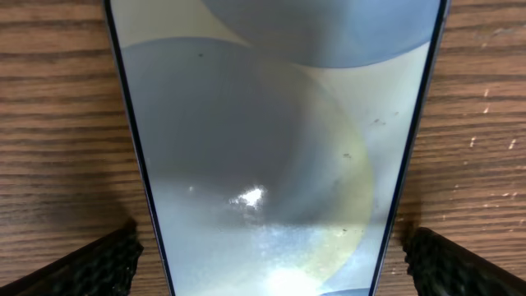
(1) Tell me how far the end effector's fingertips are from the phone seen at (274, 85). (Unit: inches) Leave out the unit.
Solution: 2.2
